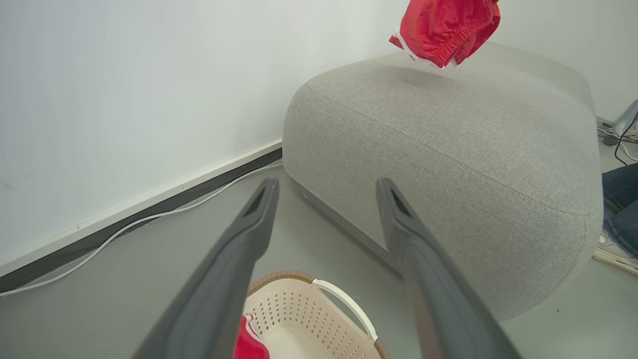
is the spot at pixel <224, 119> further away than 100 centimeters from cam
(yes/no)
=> no
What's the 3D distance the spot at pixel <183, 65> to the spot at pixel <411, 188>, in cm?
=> around 43.3 centimeters
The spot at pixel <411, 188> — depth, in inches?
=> around 13.5 inches
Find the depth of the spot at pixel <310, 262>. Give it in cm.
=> around 49.4 centimeters
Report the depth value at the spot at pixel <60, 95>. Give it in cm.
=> around 31.7 centimeters
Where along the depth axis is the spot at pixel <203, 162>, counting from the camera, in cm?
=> around 55.6 centimeters
